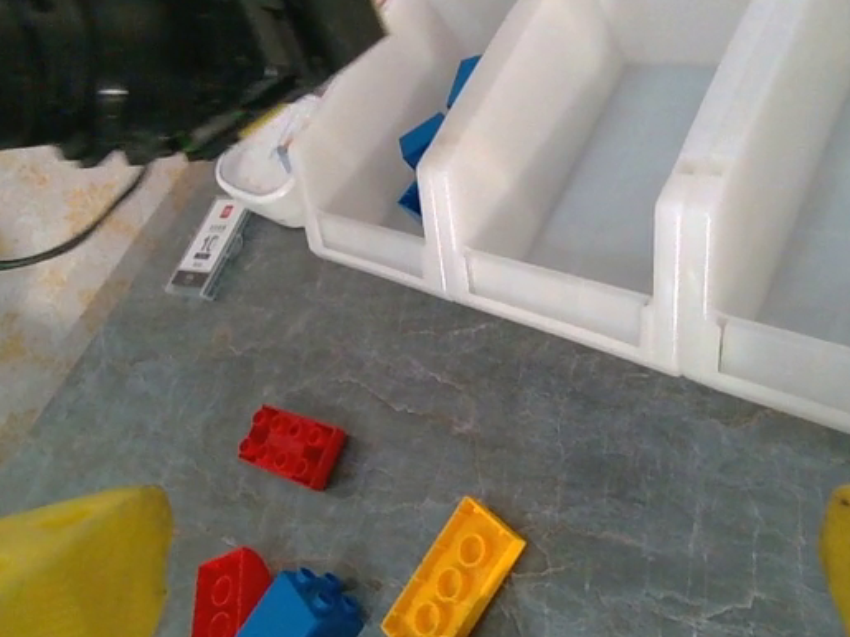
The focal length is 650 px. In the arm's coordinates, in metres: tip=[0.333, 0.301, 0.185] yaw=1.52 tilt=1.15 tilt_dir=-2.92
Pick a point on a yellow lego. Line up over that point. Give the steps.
Yellow lego: pixel (476, 552)
Where the gripper would land: (752, 635)
Offset right in the image ≈ -0.100 m
Offset up in the image ≈ 0.035 m
Image right, in the arm's axes = (cos(yaw), sin(yaw)) = (cos(1.52), sin(1.52)) = (0.051, 0.999)
Image up, in the arm's axes = (-sin(yaw), cos(yaw)) = (-0.999, 0.051)
Move = offset right × image right + offset up × image up = -0.100 × (0.051, 0.999) + 0.035 × (-0.999, 0.051) = (-0.040, -0.098) m
Target = tip + move = (0.333, 0.301) + (-0.040, -0.098) = (0.293, 0.203) m
Distance to move = √((-0.040)² + (-0.098)²) = 0.106 m
Lined up before the move (within 0.02 m)? 0.106 ≥ 0.02, so no
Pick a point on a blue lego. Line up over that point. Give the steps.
Blue lego: pixel (302, 626)
Where the gripper would land: (752, 635)
Offset right in the image ≈ -0.171 m
Offset up in the image ≈ 0.009 m
Image right, in the arm's axes = (cos(yaw), sin(yaw)) = (cos(1.52), sin(1.52)) = (0.051, 0.999)
Image up, in the arm's axes = (-sin(yaw), cos(yaw)) = (-0.999, 0.051)
Move = offset right × image right + offset up × image up = -0.171 × (0.051, 0.999) + 0.009 × (-0.999, 0.051) = (-0.018, -0.170) m
Target = tip + move = (0.333, 0.301) + (-0.018, -0.170) = (0.315, 0.131) m
Distance to move = √((-0.018)² + (-0.170)²) = 0.171 m
Lined up before the move (within 0.02 m)? 0.171 ≥ 0.02, so no
